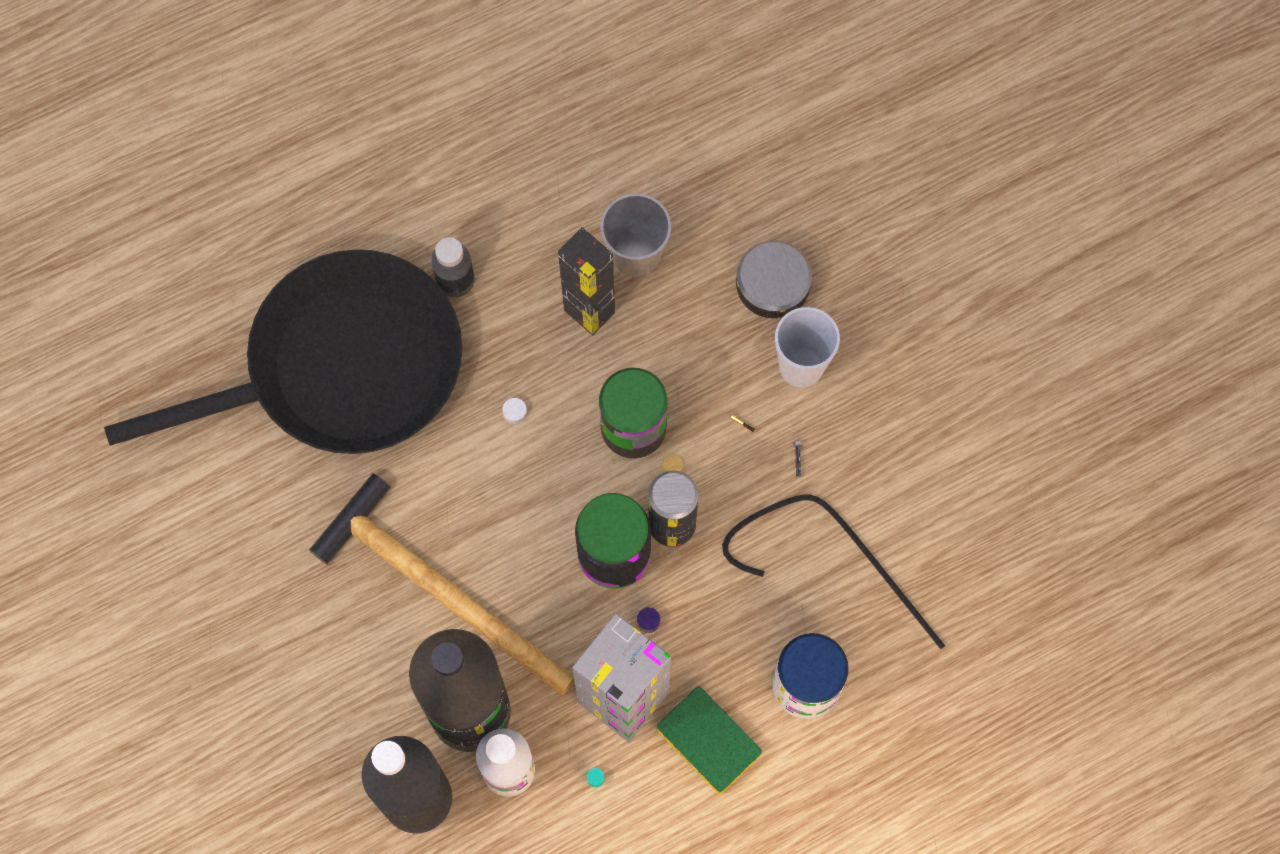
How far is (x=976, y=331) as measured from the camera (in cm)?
266.9

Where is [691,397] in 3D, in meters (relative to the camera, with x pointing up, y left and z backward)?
(0.033, -0.058, -2.648)

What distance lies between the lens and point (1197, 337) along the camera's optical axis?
2666mm

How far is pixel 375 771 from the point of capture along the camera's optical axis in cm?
230.2

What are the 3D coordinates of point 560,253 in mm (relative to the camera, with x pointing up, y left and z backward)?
(184, 84, -2492)

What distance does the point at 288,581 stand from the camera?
2589mm

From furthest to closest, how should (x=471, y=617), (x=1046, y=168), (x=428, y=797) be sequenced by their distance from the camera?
(x=1046, y=168) > (x=471, y=617) > (x=428, y=797)

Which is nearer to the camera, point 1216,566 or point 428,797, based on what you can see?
point 428,797

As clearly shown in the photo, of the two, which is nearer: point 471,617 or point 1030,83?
point 471,617

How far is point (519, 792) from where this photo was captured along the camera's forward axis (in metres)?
2.51

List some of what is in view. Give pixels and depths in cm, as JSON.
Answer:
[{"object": "can", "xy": [633, 412], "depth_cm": 252.8}, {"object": "cup", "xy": [805, 345], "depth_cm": 265.4}]

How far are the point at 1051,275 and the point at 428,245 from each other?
0.71 meters

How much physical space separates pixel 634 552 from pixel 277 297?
1.703ft

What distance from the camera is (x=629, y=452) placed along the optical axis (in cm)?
260.0

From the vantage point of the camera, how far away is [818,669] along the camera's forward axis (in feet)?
8.03

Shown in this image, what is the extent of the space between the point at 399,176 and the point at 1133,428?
2.909 feet

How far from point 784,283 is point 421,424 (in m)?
0.44

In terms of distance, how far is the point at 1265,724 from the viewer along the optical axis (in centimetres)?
254.2
